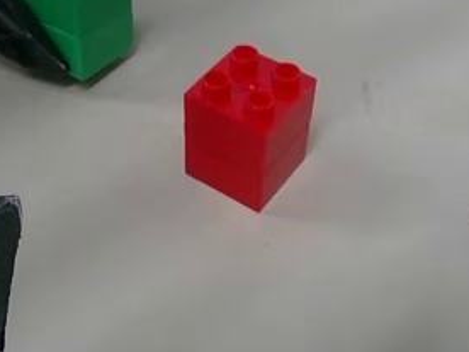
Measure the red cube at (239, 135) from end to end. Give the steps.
Actual size ≈ 4.5 cm
Edge pixels: (212, 186), (279, 62)
Size in pixels = √((279 - 212)² + (186 - 62)²) = 141 px
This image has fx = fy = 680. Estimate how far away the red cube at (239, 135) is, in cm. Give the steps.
Distance from the camera = focal length × actual size / size in pixels = 680 × 4.5 / 141 = 21.7 cm
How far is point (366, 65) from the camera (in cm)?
26.4
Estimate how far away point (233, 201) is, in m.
0.219
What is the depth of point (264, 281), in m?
0.198
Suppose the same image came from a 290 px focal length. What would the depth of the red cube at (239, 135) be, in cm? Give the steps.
Distance from the camera = focal length × actual size / size in pixels = 290 × 4.5 / 141 = 9.3 cm
